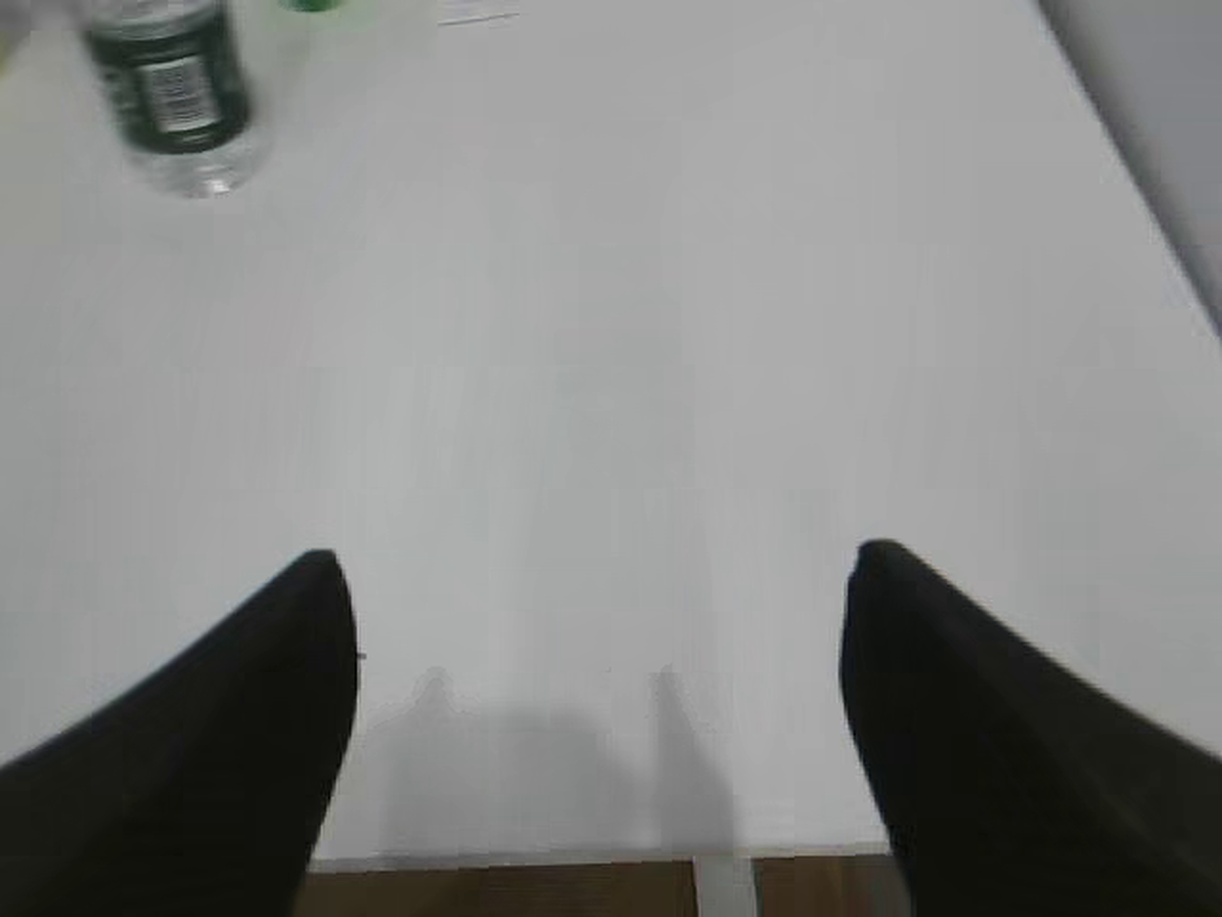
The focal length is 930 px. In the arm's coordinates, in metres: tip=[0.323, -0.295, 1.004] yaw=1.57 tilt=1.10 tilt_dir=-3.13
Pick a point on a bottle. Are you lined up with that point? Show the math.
Bottle: pixel (163, 56)
Where the gripper would land, going straight down: (616, 907)
Offset right in the picture ≈ -0.176 m
Offset up in the picture ≈ 0.306 m
Picture right, in the arm's axes = (cos(yaw), sin(yaw)) = (cos(1.57), sin(1.57)) = (0.001, 1.000)
Picture up, in the arm's axes = (-sin(yaw), cos(yaw)) = (-1.000, 0.001)
Move = offset right × picture right + offset up × picture up = -0.176 × (0.001, 1.000) + 0.306 × (-1.000, 0.001) = (-0.306, -0.176) m
Goal = tip + move = (0.323, -0.295) + (-0.306, -0.176) = (0.017, -0.471) m
Distance to move = √((-0.306)² + (-0.176)²) = 0.353 m
Lined up (within 0.02 m)? 0.353 ≥ 0.02, so no
